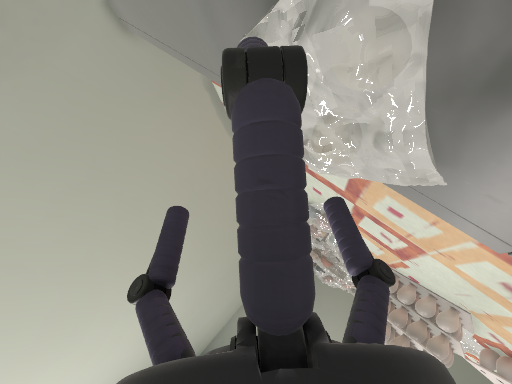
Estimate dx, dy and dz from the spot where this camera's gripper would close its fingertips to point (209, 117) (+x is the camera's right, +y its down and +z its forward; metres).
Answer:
(-0.125, -0.189, 0.495)

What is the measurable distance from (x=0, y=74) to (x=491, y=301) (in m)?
0.819

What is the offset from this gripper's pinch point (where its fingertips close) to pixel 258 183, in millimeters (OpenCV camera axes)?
(1, 10, -91)

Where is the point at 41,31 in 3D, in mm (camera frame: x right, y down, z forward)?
(-285, -213, 310)

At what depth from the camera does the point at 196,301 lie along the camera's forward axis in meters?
1.488

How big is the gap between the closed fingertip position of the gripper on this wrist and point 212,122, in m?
0.559

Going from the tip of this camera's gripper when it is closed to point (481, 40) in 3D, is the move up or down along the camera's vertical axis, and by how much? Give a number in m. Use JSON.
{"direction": "up", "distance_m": 0.044}

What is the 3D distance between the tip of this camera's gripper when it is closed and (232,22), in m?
0.126

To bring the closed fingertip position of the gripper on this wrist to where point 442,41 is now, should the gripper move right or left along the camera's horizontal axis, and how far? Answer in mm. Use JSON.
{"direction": "right", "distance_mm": 75}

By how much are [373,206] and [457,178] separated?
12.24 inches

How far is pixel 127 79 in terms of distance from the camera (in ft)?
1.383

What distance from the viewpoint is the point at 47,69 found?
336 millimetres

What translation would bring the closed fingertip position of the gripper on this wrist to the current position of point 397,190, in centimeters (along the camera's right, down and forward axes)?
(11.8, 1.0, 6.3)

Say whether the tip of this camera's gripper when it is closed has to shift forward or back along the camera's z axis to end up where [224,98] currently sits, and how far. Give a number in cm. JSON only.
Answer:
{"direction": "back", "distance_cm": 8.6}

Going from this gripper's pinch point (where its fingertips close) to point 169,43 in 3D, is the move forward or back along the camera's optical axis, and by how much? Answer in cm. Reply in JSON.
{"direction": "forward", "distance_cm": 16.4}

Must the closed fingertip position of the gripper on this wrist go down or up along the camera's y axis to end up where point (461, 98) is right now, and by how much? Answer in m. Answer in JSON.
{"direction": "up", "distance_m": 0.031}

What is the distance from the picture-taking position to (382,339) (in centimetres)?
8.6

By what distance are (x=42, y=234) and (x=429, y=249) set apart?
2.443 ft

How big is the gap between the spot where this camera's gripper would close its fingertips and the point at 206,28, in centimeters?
16.0

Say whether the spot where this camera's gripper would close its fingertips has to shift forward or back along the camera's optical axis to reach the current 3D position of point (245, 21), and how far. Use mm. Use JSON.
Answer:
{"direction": "forward", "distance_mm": 34}
